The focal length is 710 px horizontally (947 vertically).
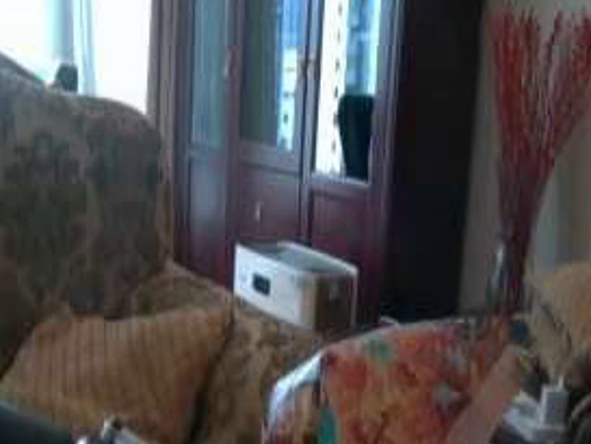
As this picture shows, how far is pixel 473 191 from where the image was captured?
2.625 metres

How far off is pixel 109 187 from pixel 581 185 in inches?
59.35

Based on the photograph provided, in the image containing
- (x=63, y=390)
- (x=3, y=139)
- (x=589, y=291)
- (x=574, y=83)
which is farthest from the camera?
(x=574, y=83)

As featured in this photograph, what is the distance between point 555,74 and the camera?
2256 millimetres

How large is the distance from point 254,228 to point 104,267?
1.552 metres

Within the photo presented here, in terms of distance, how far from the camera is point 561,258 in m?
2.299

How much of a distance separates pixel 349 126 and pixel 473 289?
63.9cm

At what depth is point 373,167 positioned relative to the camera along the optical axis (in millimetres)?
2450

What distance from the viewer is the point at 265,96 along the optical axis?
3007 millimetres

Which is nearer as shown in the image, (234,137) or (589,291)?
(589,291)

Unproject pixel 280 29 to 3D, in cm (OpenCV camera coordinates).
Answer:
(-6.1, -58.2, 291.4)

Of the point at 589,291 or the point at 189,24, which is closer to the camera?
the point at 589,291

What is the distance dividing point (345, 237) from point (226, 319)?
53.41 inches

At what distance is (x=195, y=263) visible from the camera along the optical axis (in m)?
3.434

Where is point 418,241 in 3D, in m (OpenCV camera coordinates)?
(0.442, 0.054, 2.513)

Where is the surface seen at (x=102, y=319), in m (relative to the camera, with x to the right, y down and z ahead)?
(-0.374, 0.143, 1.368)

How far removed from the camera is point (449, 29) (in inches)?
97.46

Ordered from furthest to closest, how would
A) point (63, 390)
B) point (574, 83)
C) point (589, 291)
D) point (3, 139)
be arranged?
point (574, 83) > point (589, 291) > point (3, 139) > point (63, 390)

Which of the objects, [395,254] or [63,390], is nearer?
[63,390]

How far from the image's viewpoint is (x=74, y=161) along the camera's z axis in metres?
1.495

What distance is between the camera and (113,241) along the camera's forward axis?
1538 mm

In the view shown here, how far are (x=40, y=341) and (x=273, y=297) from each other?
3.235 feet

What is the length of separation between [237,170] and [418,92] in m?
1.030
